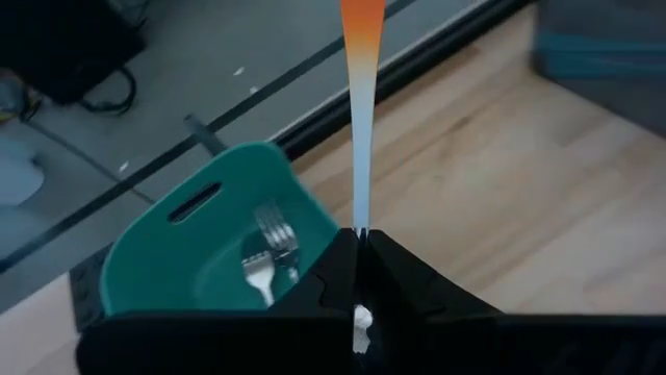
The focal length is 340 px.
Operator: Which one is more distant from the lens: point (353, 71) or point (63, 343)?
Robot: It would be point (63, 343).
Operator: What distance is point (302, 265) from the camera at, in centimetres?
Robot: Roughly 26.4 cm.
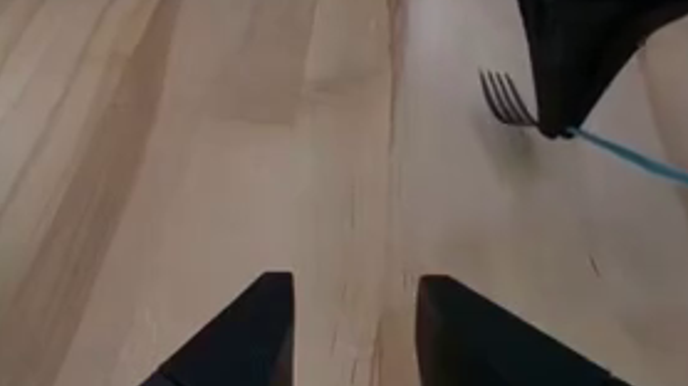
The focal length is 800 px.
Operator: Which one is more distant from the lens: point (112, 352) or point (223, 189)?
Robot: It would be point (223, 189).
Operator: What distance is point (102, 95) from the camera at, in centimetres?
Robot: Roughly 39.2 cm.
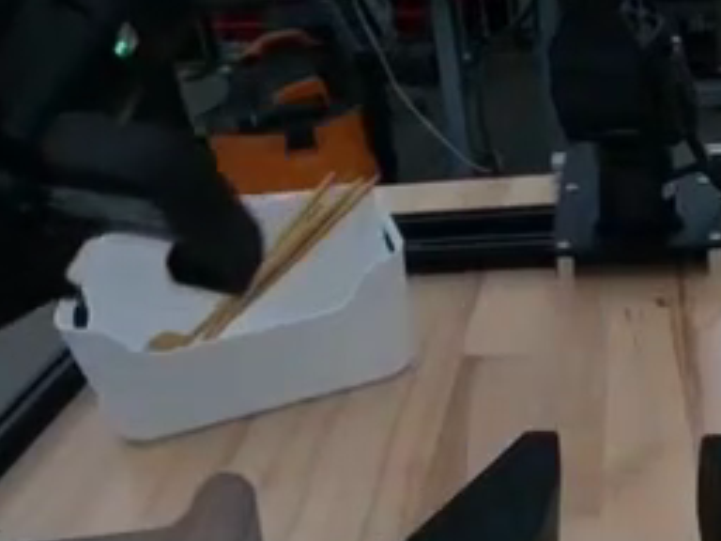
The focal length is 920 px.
Operator: Which one is more distant from the lens: point (601, 449) or point (192, 455)?
Robot: It would be point (192, 455).
Operator: What distance is point (437, 156) from the camera at, in centimetres?
Robot: Roughly 307.7 cm.
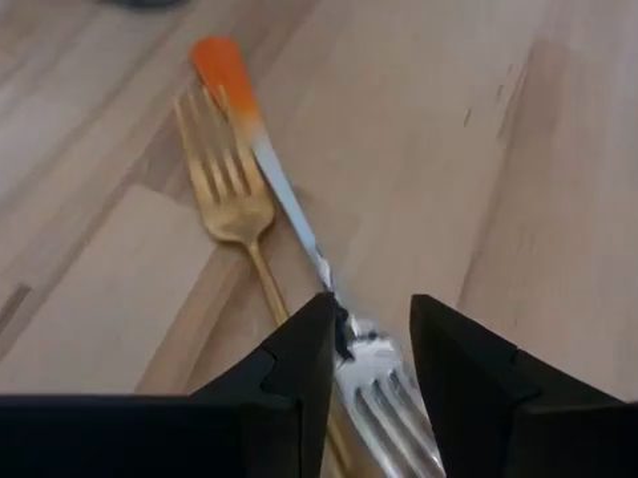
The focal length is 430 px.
Operator: Which one is more distant from the lens: point (287, 75) or point (386, 453)?
Robot: It would be point (287, 75).
Operator: What distance is point (493, 238) from the camera at, in centimetres?
Robot: Roughly 17.6 cm.
